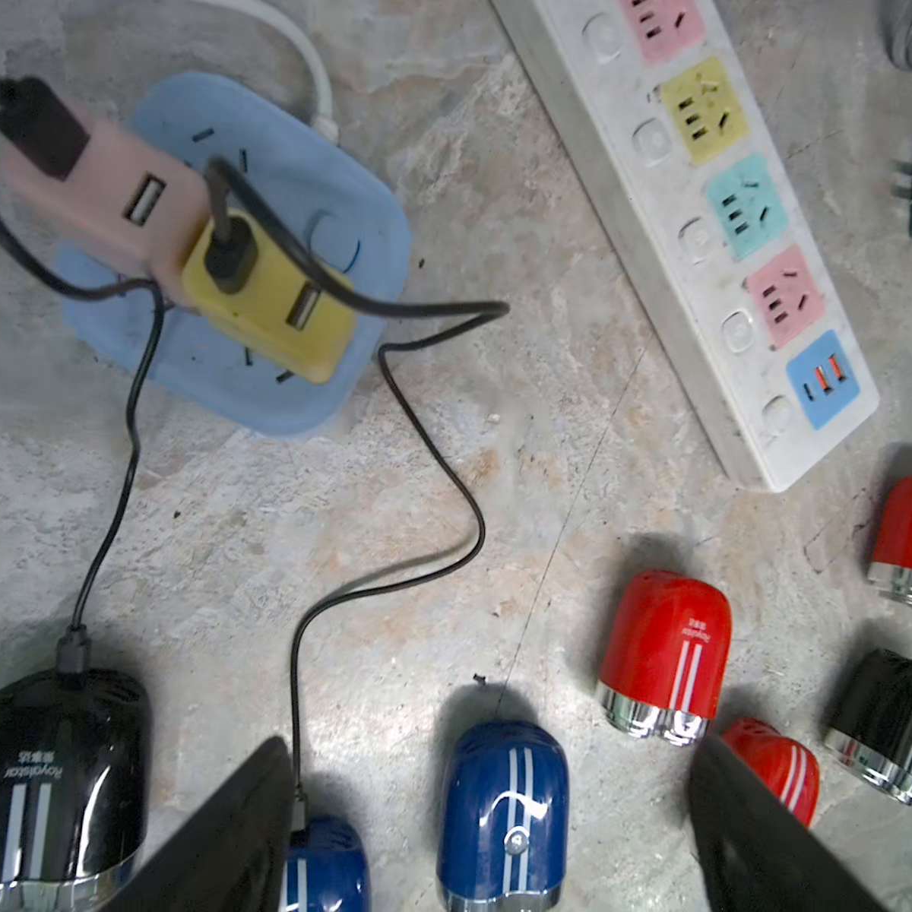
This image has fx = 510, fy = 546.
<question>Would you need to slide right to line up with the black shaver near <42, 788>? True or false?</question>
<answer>false</answer>
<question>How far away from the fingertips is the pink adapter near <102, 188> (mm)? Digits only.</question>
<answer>150</answer>
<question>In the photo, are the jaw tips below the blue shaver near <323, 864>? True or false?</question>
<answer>false</answer>
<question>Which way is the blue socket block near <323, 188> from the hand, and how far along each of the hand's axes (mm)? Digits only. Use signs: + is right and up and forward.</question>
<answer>-59, +89, +142</answer>
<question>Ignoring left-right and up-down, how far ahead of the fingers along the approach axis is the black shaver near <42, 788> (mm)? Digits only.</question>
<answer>40</answer>
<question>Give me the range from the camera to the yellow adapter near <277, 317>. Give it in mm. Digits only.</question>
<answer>136</answer>
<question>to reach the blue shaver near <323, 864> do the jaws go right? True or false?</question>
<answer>false</answer>
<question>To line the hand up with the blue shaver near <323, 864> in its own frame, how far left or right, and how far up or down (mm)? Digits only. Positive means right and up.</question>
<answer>-64, -127</answer>
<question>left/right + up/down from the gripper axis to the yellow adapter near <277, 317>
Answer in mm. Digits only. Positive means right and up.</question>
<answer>-57, +60</answer>
